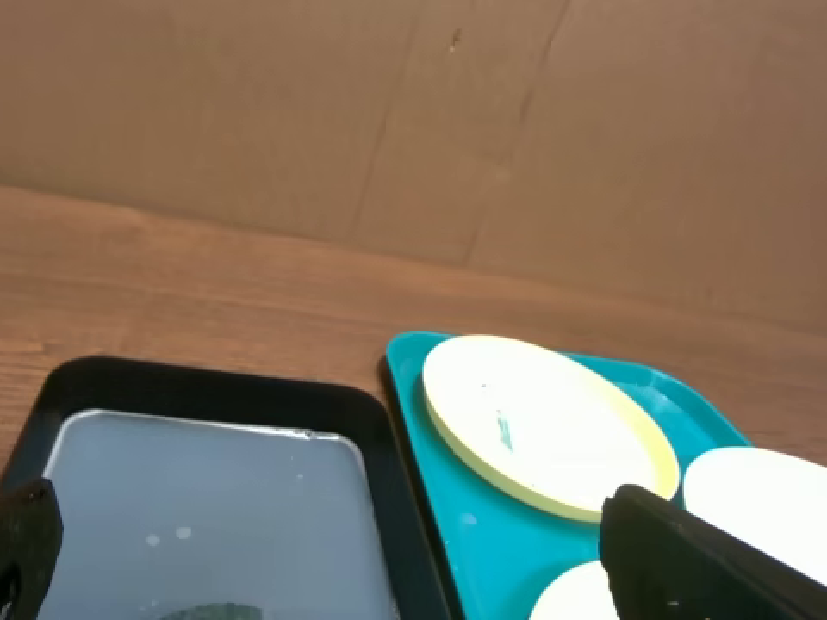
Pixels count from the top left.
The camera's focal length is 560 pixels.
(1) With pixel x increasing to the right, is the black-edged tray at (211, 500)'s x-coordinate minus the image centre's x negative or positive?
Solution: negative
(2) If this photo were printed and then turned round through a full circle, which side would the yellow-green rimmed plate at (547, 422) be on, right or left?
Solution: right
